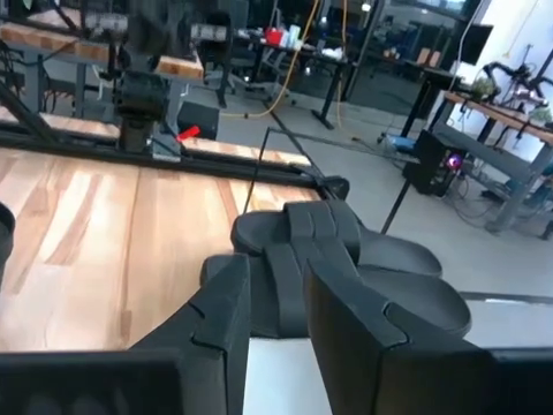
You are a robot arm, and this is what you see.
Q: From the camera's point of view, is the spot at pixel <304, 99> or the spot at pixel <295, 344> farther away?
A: spot at pixel <304, 99>
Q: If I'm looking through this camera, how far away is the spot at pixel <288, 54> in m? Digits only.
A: 4.46
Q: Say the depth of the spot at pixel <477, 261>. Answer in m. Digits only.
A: 2.68
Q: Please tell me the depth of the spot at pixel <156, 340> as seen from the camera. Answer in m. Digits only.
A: 0.06
